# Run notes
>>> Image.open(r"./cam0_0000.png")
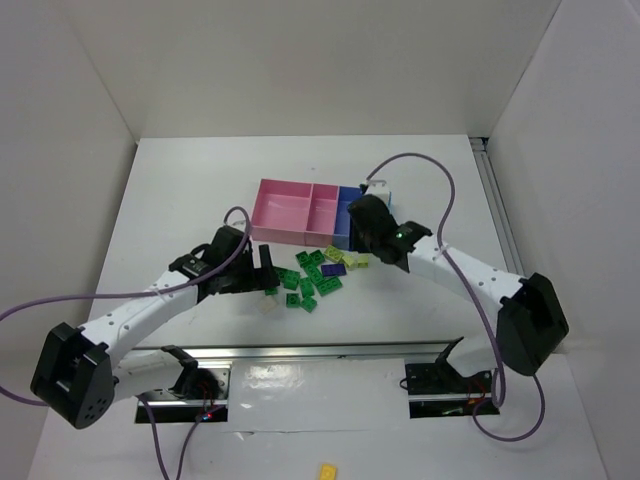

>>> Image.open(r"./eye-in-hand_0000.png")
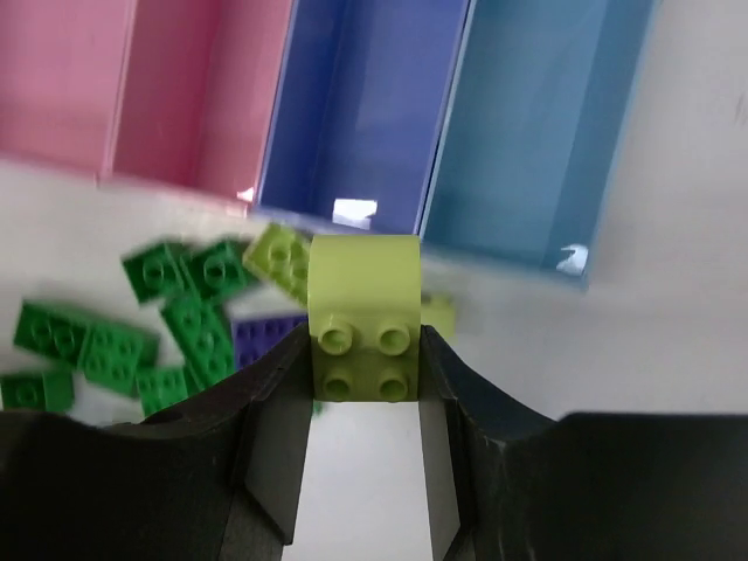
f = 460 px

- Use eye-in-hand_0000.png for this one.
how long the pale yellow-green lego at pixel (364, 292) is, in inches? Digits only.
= 1.9
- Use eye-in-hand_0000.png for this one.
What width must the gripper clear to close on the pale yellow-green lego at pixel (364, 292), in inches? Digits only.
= 1.2
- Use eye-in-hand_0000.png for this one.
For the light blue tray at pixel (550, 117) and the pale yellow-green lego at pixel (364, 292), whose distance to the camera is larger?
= light blue tray
